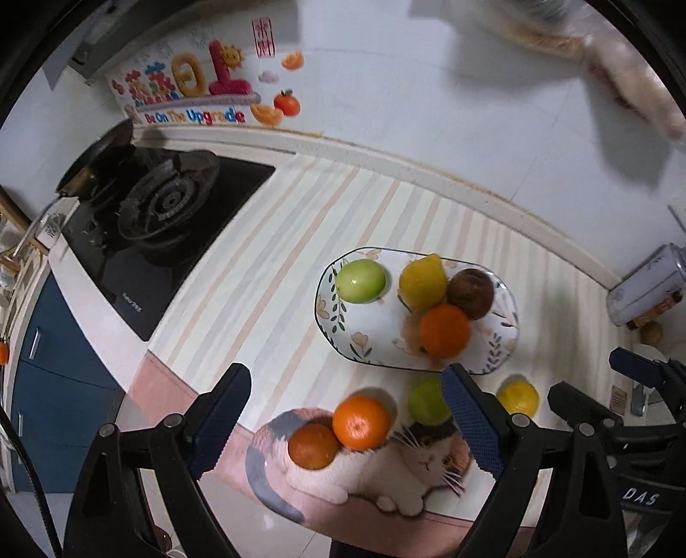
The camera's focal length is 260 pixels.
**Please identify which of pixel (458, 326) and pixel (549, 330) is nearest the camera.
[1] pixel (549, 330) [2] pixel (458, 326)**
2

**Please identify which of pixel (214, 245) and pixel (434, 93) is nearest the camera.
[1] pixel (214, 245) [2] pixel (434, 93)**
2

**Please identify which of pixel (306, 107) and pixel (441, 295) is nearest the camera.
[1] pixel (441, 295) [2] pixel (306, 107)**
1

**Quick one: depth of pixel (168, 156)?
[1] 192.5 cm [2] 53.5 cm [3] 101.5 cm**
2

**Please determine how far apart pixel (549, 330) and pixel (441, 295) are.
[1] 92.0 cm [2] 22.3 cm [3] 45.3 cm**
2

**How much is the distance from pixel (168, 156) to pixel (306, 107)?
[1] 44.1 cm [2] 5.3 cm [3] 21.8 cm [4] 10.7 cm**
1

